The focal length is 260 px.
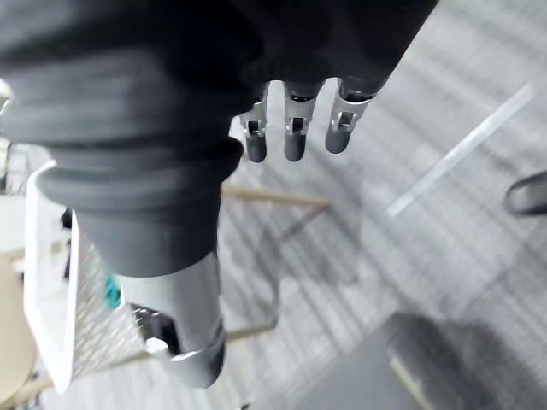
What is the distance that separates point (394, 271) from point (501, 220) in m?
0.208

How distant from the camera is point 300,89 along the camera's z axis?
107 mm

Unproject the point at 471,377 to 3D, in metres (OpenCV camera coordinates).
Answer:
(0.382, 0.303, 0.476)

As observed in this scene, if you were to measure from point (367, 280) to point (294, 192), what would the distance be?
30.1 cm

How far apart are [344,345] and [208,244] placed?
2.280 feet

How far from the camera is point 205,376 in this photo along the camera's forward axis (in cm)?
7.5

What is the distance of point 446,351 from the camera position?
50.2 cm

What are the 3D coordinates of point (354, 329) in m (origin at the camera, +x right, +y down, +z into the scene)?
(0.212, 0.277, 0.625)

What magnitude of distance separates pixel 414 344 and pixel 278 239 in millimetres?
415

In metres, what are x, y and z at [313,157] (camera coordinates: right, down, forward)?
(0.127, -0.156, 0.700)

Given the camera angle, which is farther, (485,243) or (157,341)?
(485,243)

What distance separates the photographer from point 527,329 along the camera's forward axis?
0.427 metres

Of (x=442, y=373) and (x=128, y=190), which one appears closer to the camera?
(x=128, y=190)

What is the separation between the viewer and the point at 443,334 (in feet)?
1.660

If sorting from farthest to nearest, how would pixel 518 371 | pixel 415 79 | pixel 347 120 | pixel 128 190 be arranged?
1. pixel 415 79
2. pixel 518 371
3. pixel 347 120
4. pixel 128 190

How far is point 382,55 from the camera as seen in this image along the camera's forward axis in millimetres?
69

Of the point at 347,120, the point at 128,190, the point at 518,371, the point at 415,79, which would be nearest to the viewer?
the point at 128,190

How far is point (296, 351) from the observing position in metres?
0.740

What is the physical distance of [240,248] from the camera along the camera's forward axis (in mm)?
895

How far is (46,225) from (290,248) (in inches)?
21.92

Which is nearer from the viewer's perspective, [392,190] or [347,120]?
[347,120]

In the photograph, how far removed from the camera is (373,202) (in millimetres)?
595

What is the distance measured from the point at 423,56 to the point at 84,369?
2.538ft
